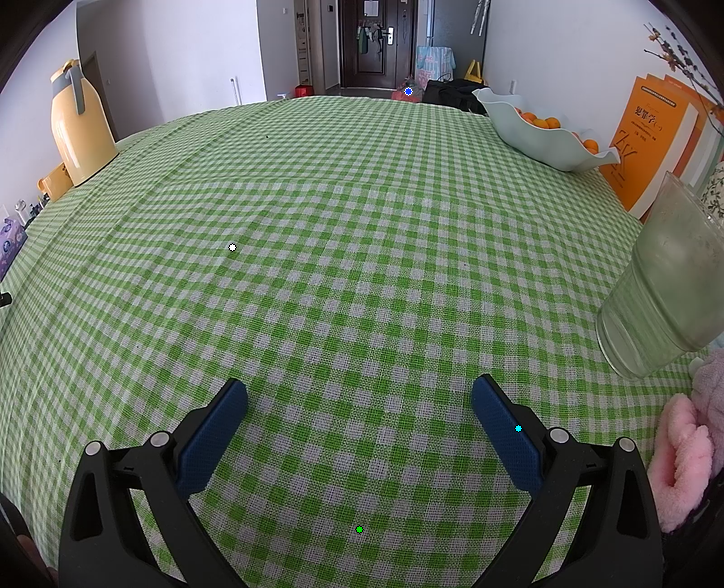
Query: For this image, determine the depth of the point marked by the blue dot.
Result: 178.9cm.
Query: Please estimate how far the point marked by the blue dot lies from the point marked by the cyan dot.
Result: 249.1cm.
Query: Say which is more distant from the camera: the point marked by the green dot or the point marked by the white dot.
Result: The point marked by the white dot.
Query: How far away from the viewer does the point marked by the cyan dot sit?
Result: 7.1cm.
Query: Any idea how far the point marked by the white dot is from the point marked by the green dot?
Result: 18.0cm.
